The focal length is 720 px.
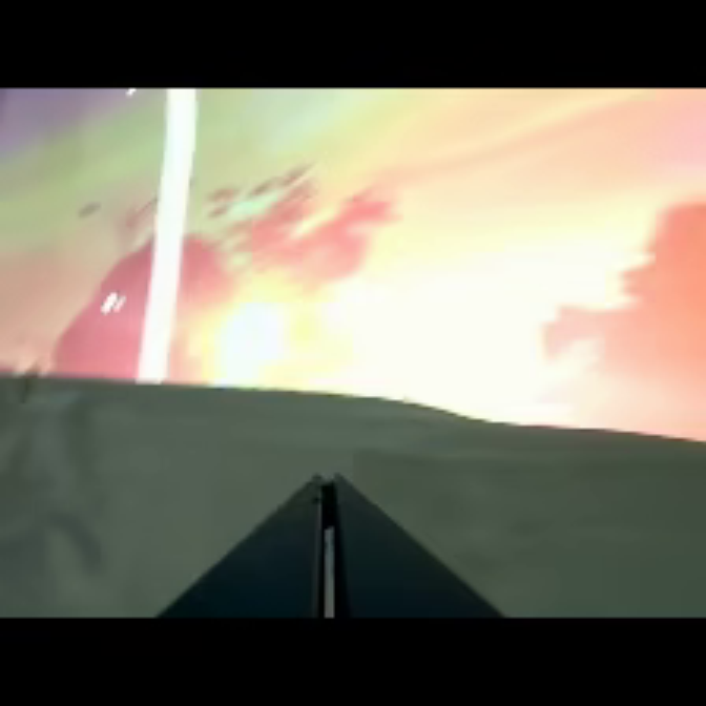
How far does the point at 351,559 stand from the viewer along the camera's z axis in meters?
0.123

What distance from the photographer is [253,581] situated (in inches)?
4.44

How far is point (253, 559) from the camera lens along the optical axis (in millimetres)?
121

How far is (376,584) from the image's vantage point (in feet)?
0.367

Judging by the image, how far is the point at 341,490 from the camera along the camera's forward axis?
157 mm

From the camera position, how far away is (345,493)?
0.508ft

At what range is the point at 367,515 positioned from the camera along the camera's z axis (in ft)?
0.462
